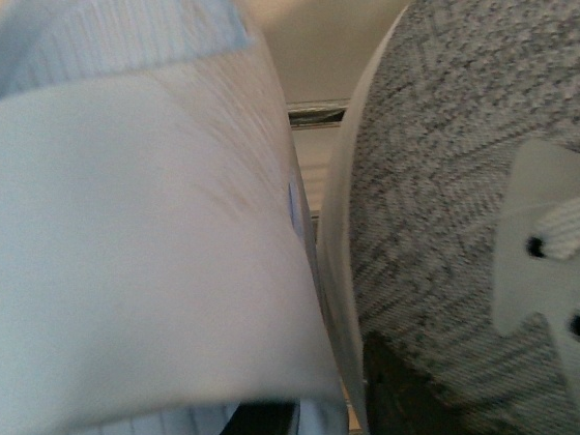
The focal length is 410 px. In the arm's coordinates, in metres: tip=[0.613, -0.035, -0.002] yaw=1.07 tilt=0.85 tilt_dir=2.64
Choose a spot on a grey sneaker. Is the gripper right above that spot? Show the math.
Grey sneaker: pixel (435, 207)
Going straight down, the gripper lands at: (332, 345)
Gap right in the picture ≈ 0.021 m
Gap up in the picture ≈ 0.030 m
Picture right, in the arm's axes = (cos(yaw), sin(yaw)) = (cos(1.07), sin(1.07)) = (0.480, 0.877)
Picture up, in the arm's axes = (-sin(yaw), cos(yaw)) = (-0.877, 0.480)
Move = gap right * picture right + gap up * picture up = 0.021 * (0.480, 0.877) + 0.030 * (-0.877, 0.480) = (-0.016, 0.033) m
New position = tip + move = (0.613, -0.035) + (-0.016, 0.033) = (0.597, -0.002) m
Length of the move = sqrt((-0.016)^2 + 0.033^2) = 0.037 m
Lined up (within 0.02 m)? 0.037 >= 0.02, so no
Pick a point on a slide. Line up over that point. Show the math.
Slide: pixel (125, 260)
Going straight down, the gripper lands at: (332, 345)
Gap right in the picture ≈ -0.037 m
Gap up in the picture ≈ 0.009 m
Picture right, in the arm's axes = (cos(yaw), sin(yaw)) = (cos(1.07), sin(1.07)) = (0.480, 0.877)
Picture up, in the arm's axes = (-sin(yaw), cos(yaw)) = (-0.877, 0.480)
Move = gap right * picture right + gap up * picture up = -0.037 * (0.480, 0.877) + 0.009 * (-0.877, 0.480) = (-0.026, -0.028) m
New position = tip + move = (0.613, -0.035) + (-0.026, -0.028) = (0.587, -0.063) m
Length of the move = sqrt((-0.026)^2 + (-0.028)^2) = 0.038 m
Lined up to begin with (within 0.02 m)? 0.038 >= 0.02, so no
